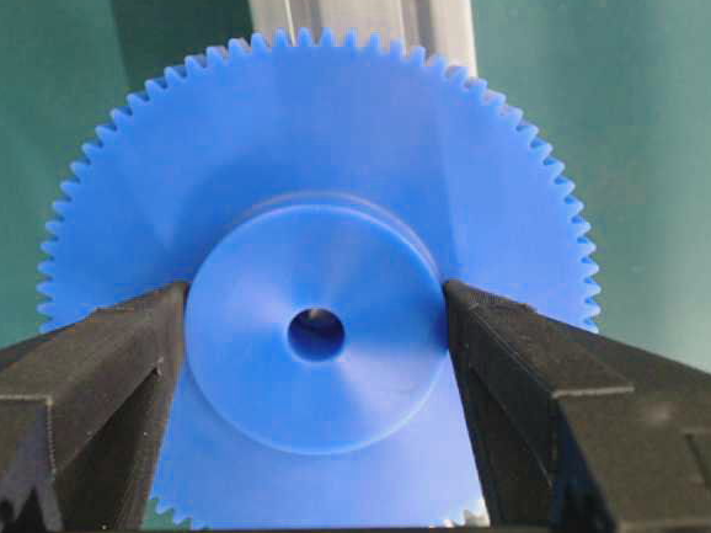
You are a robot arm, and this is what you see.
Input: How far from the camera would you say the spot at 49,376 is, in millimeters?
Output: roughly 103 millimeters
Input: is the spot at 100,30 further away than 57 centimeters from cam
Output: no
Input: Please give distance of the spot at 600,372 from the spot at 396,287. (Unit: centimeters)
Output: roughly 5.8 centimeters
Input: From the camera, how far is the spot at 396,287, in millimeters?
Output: roughly 153 millimeters
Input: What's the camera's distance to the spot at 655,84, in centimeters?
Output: roughly 23.7 centimeters
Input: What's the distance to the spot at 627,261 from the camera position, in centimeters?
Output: roughly 25.6 centimeters
